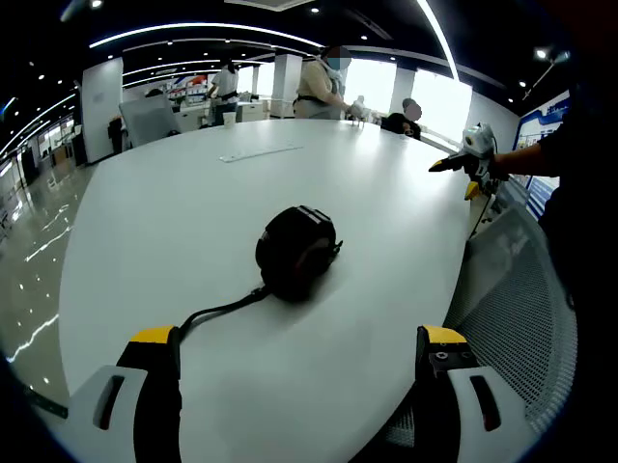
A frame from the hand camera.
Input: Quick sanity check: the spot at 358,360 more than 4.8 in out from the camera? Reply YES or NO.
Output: YES
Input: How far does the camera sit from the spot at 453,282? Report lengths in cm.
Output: Depth: 27.0 cm.
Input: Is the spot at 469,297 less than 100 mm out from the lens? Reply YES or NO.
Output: NO
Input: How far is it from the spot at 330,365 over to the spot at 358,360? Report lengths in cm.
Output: About 3.1 cm.
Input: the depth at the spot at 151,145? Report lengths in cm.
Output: Close to 70.7 cm.
